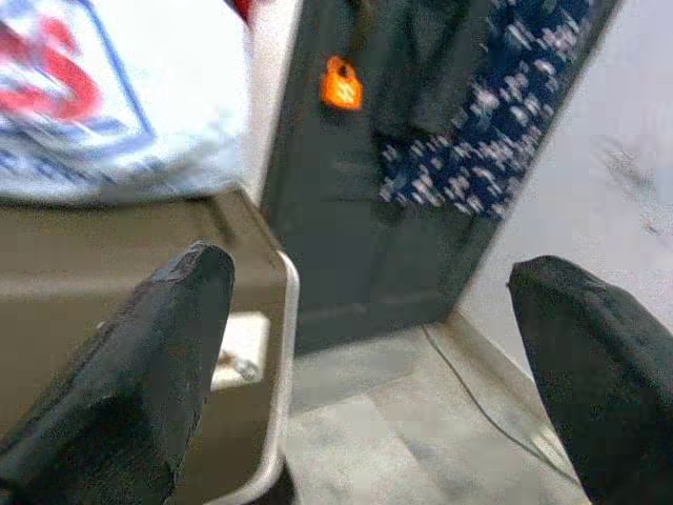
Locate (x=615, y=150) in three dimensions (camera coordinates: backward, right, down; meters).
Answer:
(-1.045, 0.691, -0.240)

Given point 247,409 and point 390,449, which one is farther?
point 390,449

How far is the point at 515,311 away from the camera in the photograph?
4.05 inches

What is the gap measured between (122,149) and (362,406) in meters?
0.937

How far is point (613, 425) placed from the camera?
0.223 feet

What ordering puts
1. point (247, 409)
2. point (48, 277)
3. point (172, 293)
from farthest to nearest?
point (247, 409), point (48, 277), point (172, 293)

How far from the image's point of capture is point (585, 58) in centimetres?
107.2

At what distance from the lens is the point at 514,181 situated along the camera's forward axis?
1.002 metres

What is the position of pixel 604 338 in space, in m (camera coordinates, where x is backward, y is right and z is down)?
(-0.069, 0.044, 0.015)

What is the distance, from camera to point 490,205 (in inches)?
39.77

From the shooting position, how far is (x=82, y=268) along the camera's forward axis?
0.254 m

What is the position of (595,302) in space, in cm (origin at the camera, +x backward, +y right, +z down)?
(-7.5, 4.6, 0.9)

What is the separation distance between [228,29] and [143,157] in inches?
5.62

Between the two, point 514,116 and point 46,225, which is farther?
point 514,116

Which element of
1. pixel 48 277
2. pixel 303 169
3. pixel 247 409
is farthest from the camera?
pixel 303 169

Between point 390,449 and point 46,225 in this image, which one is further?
point 390,449

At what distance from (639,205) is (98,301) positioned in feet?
3.796

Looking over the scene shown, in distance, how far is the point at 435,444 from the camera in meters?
1.037

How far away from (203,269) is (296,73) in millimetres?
703

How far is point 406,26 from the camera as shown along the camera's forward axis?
2.430 feet

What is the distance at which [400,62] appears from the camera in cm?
77.6

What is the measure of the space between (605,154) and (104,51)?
114.5 cm

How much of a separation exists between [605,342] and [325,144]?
791mm
